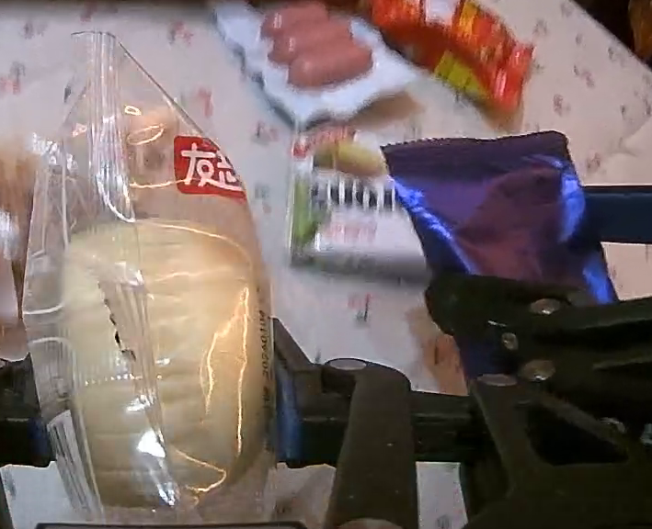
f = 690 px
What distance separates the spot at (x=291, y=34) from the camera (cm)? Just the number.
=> 30.6
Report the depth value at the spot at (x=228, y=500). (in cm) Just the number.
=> 11.0
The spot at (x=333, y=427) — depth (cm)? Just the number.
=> 10.4
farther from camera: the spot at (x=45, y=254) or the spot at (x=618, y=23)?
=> spot at (x=618, y=23)
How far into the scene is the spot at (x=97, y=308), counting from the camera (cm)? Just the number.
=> 10.5
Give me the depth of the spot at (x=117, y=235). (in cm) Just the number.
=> 10.9
